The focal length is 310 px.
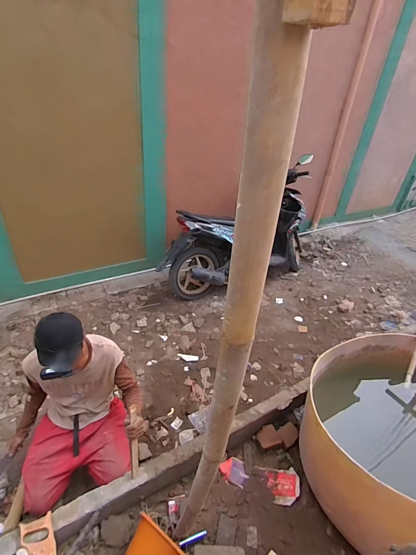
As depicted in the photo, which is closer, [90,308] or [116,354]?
[116,354]

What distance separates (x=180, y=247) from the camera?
8.377 ft

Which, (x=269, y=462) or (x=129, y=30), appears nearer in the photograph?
(x=269, y=462)

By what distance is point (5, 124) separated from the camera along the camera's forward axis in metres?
1.969

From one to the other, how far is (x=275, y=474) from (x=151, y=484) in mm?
601

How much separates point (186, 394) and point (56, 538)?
3.418 feet

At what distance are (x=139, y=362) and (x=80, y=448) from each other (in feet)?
2.648

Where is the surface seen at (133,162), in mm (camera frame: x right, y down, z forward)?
(-609, -924, 2530)

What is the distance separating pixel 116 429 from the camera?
1.474 meters

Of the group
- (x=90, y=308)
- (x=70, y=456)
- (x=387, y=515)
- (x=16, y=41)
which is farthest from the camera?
(x=90, y=308)

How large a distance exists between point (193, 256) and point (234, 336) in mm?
2247

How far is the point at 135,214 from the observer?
275.7 centimetres

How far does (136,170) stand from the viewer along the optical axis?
257.9 cm

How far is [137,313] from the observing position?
8.498ft

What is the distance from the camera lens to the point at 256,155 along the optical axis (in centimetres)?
37.5

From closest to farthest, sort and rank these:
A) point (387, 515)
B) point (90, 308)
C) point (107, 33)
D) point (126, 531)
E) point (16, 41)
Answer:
1. point (387, 515)
2. point (126, 531)
3. point (16, 41)
4. point (107, 33)
5. point (90, 308)

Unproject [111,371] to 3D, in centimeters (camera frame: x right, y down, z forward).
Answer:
(-44.2, 43.6, 139.6)

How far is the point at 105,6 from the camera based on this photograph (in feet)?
6.120

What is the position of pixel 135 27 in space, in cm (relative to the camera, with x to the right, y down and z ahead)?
(-46.8, -158.9, 202.9)

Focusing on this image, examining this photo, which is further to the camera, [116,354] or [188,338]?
[188,338]

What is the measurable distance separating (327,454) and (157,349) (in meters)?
1.412

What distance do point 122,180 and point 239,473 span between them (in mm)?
2233

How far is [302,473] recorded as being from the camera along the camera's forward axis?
1.481 metres
